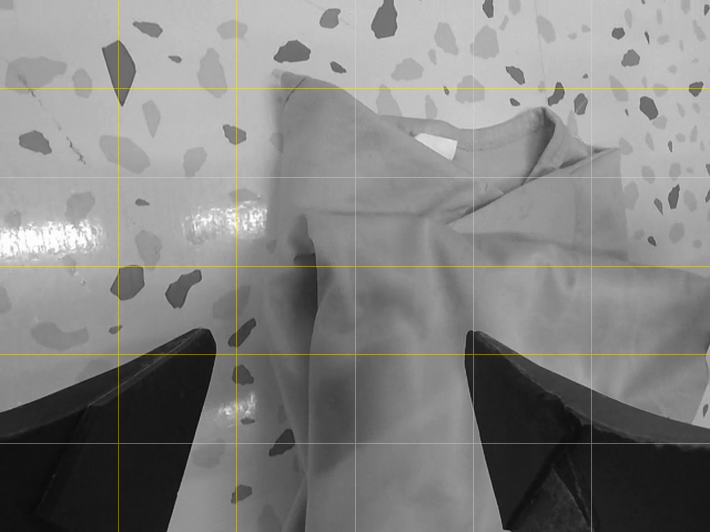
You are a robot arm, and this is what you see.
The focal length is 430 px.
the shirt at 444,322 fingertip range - 7.4 centimeters
